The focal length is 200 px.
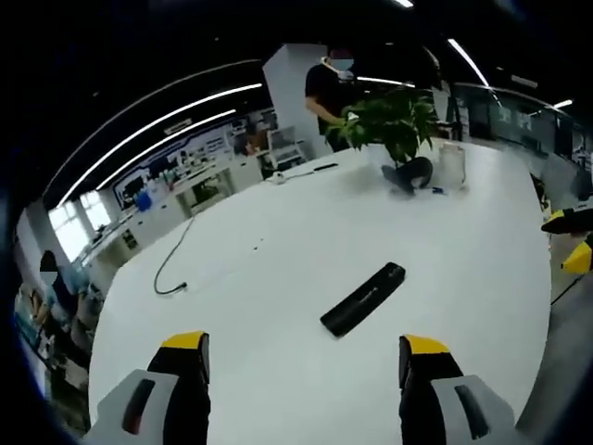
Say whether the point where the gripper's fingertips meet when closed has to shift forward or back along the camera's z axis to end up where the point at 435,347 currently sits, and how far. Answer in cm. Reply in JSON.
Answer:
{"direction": "back", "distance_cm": 5.2}

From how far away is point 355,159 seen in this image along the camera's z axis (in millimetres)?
903

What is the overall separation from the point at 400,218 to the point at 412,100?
40.9 cm

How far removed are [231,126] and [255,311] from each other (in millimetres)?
4408

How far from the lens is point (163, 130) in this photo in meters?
3.014

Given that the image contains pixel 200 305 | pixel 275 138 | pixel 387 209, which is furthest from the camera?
pixel 275 138

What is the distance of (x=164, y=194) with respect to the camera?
2.246 metres

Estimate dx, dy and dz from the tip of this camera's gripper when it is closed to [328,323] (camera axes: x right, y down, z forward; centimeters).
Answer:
(3.3, 6.5, 12.0)

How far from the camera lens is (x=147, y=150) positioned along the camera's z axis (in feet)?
9.994

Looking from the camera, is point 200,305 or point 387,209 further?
point 387,209

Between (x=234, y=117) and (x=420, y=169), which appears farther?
(x=234, y=117)

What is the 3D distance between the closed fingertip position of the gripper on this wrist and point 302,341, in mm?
149

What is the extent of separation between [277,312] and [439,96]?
367.0cm

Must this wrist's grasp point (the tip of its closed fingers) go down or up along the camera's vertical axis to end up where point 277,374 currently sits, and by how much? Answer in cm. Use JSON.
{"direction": "down", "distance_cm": 12.6}

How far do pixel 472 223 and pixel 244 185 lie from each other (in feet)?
7.671

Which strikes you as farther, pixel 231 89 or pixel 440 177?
pixel 231 89

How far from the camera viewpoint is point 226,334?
275mm

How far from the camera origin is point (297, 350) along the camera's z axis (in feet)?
0.756

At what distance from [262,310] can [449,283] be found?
306mm

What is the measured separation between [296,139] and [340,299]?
273.4 cm

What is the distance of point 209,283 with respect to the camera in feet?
1.307

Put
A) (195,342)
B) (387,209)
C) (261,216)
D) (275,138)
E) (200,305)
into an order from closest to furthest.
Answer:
(195,342) < (200,305) < (387,209) < (261,216) < (275,138)

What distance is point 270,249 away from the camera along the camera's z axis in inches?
17.54

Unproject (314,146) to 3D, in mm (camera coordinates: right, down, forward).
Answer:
(119, -1250, 2504)

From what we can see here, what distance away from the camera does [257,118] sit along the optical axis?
3.645m

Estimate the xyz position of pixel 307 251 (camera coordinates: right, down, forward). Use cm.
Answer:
(0.3, 3.1, 40.4)

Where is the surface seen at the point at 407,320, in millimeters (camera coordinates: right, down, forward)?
(135, 112, 221)
